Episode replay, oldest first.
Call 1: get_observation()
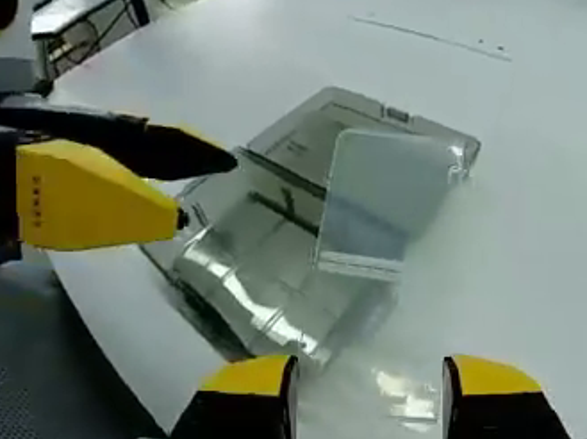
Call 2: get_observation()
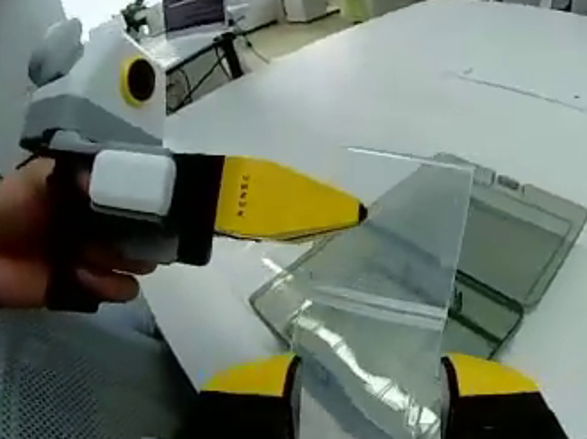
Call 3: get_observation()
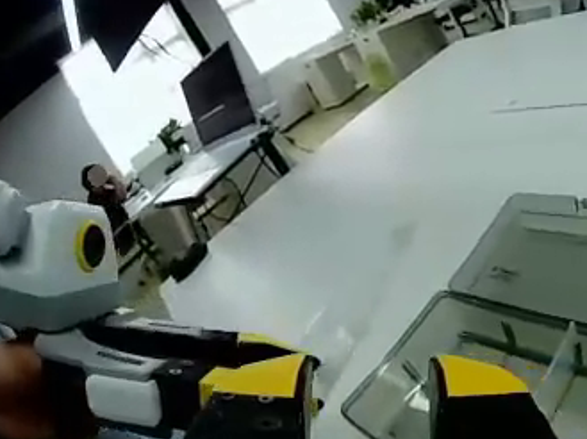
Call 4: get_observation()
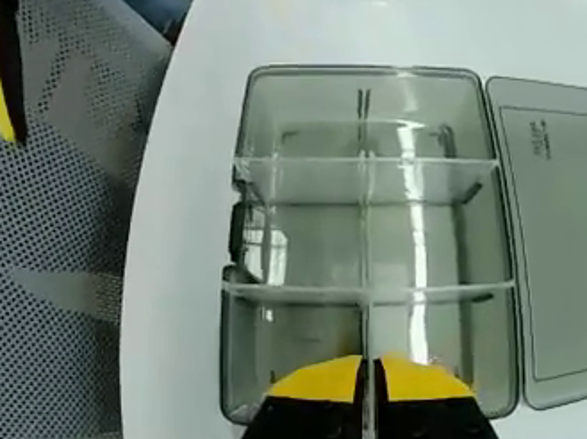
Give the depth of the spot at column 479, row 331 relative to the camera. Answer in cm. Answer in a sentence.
Measured from the camera, the spot at column 479, row 331 is 16.3 cm away.
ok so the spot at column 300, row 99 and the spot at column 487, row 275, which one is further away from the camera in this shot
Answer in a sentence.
Looking at the spot at column 300, row 99 and the spot at column 487, row 275, the one further back is the spot at column 300, row 99.
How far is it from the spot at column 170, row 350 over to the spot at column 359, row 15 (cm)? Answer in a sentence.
The spot at column 170, row 350 and the spot at column 359, row 15 are 25.1 cm apart.
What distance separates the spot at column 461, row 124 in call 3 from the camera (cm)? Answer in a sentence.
The camera's distance to the spot at column 461, row 124 in call 3 comes out to 57.4 cm.
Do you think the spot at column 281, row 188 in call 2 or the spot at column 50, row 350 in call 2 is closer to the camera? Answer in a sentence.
Of the spot at column 281, row 188 in call 2 and the spot at column 50, row 350 in call 2, nearest the camera position is the spot at column 281, row 188 in call 2.
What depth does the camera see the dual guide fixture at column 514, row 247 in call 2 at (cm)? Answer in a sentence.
The depth of the dual guide fixture at column 514, row 247 in call 2 is 27.0 cm.
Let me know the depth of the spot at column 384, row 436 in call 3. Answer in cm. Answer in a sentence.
From where the picture was taken, the spot at column 384, row 436 in call 3 is about 23.4 cm away.
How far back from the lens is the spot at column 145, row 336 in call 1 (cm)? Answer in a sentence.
The spot at column 145, row 336 in call 1 has a depth from the camera of 26.1 cm.
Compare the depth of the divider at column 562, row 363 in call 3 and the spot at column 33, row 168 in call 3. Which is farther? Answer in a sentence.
Of the pair the divider at column 562, row 363 in call 3 and the spot at column 33, row 168 in call 3, the one farther out is the spot at column 33, row 168 in call 3.
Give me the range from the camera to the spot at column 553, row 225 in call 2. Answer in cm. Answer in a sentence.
The picture puts the spot at column 553, row 225 in call 2 at a depth of 26.2 cm.
